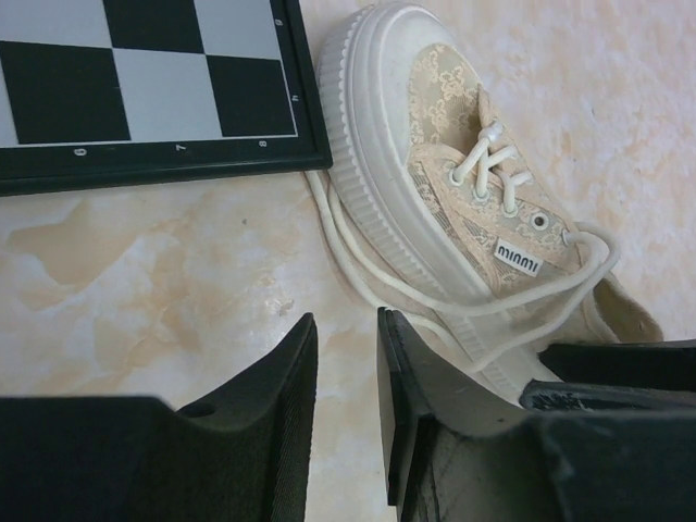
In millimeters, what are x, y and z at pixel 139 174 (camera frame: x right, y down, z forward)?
(-77, -32, 174)

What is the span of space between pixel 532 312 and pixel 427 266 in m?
0.06

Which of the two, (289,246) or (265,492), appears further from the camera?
(289,246)

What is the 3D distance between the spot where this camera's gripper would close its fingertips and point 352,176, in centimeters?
9.3

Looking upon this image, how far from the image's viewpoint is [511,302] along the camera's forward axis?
9.15 inches

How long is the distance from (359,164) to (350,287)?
0.06m

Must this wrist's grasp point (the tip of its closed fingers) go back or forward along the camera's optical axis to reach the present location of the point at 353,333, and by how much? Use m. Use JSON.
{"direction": "forward", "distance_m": 0.093}

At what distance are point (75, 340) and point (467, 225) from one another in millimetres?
173

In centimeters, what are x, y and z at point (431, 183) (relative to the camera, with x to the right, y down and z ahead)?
(3.9, -3.6, 21.9)

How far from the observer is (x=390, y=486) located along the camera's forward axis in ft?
0.39

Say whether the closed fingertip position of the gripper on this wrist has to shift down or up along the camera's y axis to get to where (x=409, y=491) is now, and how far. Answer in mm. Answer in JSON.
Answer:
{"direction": "down", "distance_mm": 23}

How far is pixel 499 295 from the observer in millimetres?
234

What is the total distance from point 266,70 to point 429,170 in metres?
0.09

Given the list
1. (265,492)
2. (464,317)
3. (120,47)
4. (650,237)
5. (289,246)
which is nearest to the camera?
(265,492)

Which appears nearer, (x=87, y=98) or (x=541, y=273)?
(x=87, y=98)

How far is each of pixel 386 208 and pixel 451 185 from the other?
0.109 ft

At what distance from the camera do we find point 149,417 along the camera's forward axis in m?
0.03

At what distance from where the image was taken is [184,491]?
0.136 feet

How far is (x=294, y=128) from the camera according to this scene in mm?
213

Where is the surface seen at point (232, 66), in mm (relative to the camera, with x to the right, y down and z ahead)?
(-49, -82, 199)

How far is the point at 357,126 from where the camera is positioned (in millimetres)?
216

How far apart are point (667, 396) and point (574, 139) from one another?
0.861 ft

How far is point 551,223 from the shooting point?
0.767 feet

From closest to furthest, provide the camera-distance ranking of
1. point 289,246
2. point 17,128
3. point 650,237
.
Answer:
point 17,128 < point 289,246 < point 650,237

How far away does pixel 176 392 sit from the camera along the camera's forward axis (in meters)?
0.19

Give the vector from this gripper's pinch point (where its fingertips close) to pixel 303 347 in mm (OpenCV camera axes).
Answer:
(-12, 1, -39)

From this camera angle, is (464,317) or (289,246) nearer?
(289,246)
